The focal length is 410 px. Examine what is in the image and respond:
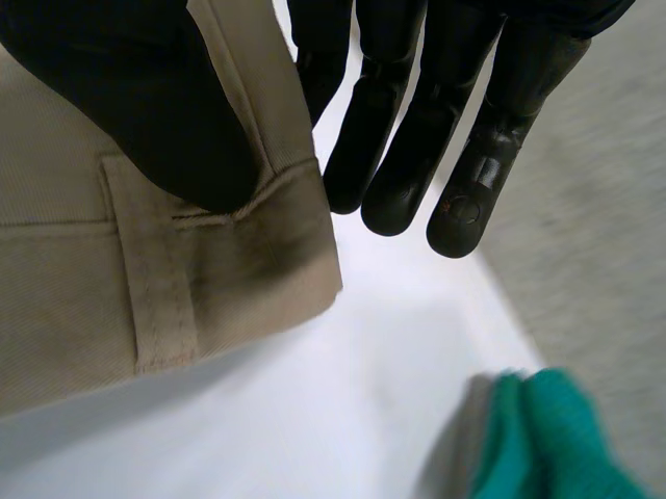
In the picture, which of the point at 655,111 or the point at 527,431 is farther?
the point at 655,111

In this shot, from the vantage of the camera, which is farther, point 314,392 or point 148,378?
point 314,392

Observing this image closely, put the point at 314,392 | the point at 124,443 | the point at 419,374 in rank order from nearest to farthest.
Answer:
the point at 124,443, the point at 314,392, the point at 419,374

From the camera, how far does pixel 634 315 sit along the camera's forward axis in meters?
0.533

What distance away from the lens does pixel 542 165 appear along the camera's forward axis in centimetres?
54.3

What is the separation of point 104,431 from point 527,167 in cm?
56.2

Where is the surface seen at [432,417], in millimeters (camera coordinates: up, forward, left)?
(-132, 314, -79)

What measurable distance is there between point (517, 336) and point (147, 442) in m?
0.543

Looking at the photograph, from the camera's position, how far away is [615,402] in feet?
1.869

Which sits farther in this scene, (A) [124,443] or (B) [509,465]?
(B) [509,465]

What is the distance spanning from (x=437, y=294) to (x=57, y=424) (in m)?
0.353

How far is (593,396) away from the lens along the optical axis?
0.581 meters

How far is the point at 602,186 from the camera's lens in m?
0.516

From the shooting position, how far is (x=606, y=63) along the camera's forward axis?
1.584ft

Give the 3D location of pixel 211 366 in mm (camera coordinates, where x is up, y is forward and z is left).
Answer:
(-58, 196, 56)

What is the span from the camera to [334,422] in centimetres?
23.7

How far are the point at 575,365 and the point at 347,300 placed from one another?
1.519 ft

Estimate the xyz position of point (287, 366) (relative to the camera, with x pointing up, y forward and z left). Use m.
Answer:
(-0.068, 0.230, 0.023)

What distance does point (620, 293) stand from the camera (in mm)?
534

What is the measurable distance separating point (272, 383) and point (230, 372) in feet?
0.085

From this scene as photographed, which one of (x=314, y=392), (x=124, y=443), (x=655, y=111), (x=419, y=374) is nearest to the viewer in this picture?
(x=124, y=443)

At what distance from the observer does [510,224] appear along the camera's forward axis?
581 millimetres

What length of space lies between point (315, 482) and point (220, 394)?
0.070 m
